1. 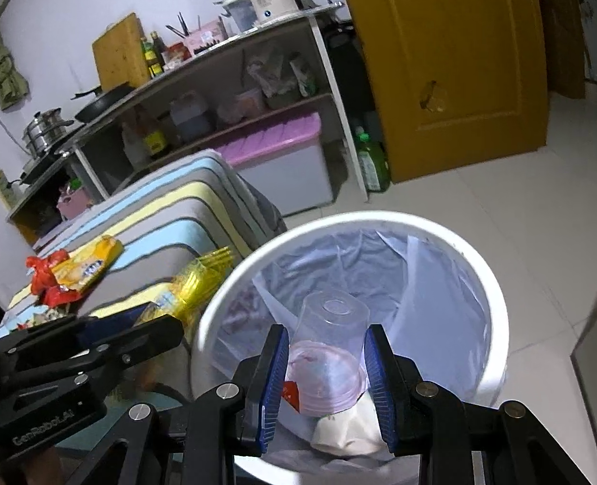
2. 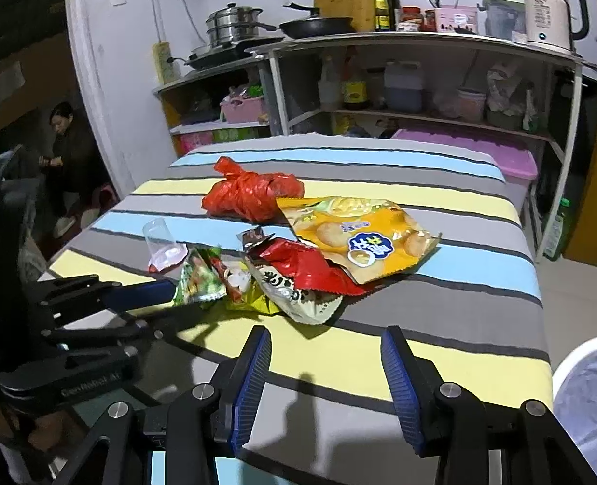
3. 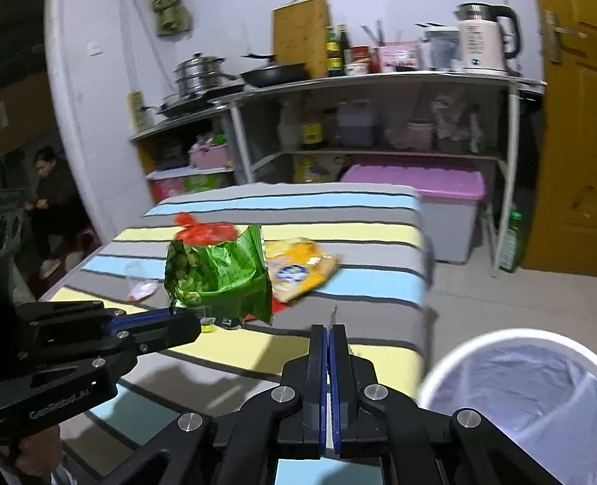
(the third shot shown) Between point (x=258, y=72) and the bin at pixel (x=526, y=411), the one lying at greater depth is point (x=258, y=72).
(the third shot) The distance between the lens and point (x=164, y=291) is 35.8 centimeters.
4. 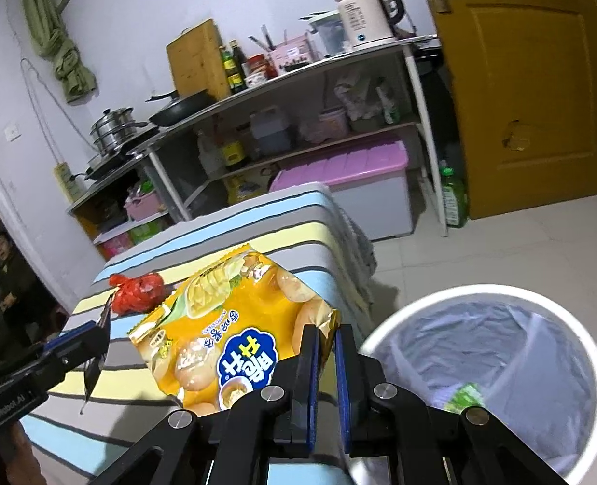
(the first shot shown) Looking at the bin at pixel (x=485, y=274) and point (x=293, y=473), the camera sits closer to point (x=293, y=473).
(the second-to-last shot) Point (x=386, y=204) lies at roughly 45.0 centimeters from the camera.
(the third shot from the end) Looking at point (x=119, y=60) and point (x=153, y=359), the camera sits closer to point (x=153, y=359).
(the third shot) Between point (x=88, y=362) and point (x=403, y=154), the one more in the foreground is point (x=88, y=362).
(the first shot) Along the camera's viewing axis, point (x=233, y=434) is 6.4 centimeters out.
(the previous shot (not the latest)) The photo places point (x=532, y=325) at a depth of 71.3 centimeters.
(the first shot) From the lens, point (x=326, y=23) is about 102.4 centimeters away.
